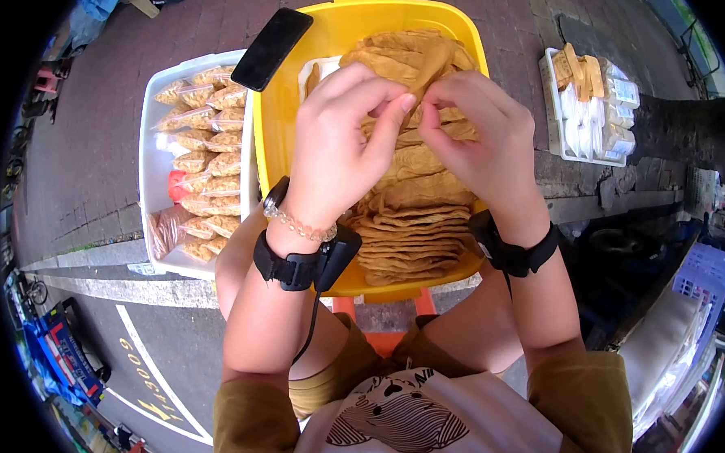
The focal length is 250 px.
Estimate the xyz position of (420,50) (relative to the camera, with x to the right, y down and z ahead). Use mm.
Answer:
(107, -352, 396)

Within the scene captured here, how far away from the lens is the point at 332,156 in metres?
0.149

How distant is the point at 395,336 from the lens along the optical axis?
56.4 centimetres

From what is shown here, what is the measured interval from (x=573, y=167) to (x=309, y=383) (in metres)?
1.031

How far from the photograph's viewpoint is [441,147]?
169 mm

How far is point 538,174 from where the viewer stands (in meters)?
0.679

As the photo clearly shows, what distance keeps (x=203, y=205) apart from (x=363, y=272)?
464 mm

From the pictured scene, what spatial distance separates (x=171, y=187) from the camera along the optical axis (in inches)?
24.54

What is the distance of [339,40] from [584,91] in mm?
739

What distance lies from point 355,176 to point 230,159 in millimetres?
512

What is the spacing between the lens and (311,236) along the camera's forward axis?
0.600ft

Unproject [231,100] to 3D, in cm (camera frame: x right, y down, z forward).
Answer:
(-33.3, -31.4, 50.5)

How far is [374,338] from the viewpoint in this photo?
0.555 m

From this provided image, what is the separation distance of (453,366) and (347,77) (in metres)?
0.415

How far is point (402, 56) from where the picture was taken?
415 millimetres

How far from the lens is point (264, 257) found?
186 millimetres

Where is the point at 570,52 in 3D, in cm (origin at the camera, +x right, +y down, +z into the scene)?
(61.2, -54.0, 40.7)

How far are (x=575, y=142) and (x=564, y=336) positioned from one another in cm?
65.6
